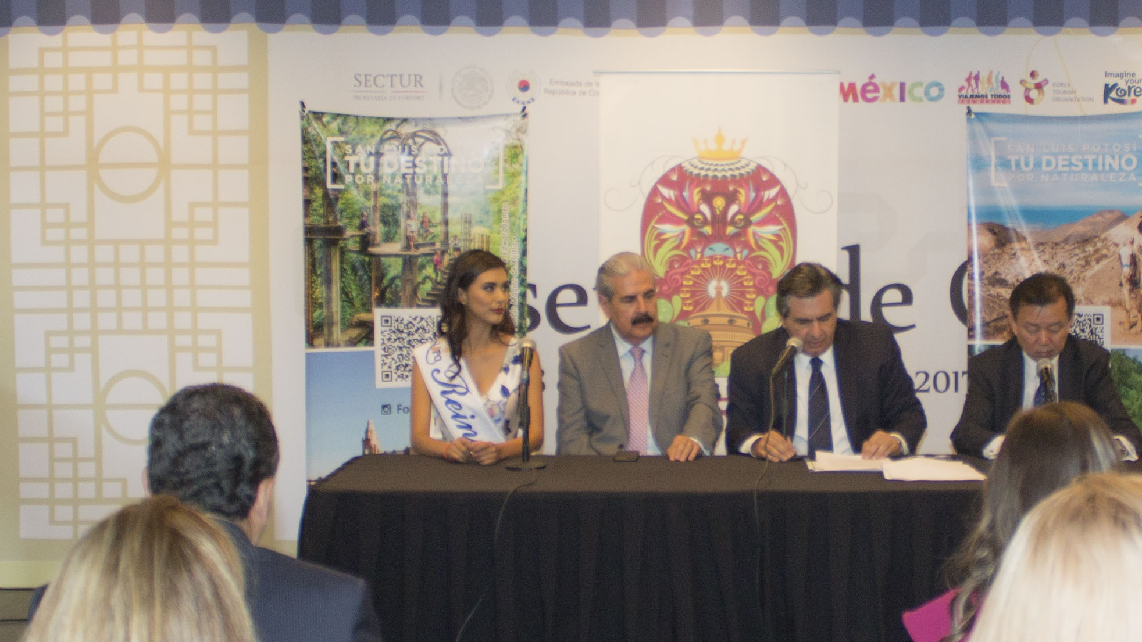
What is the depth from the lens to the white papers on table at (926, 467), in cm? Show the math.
Edges: (881, 471), (982, 472)
Real size parallel to the image plane ≈ 32.6 cm
Size in the image = √((982 - 881)² + (472 - 471)²) = 101 px
Focal length ≈ 1530 px
Distance = focal length × real size / size in the image = 1530 × 32.6 / 101 = 493.8 cm
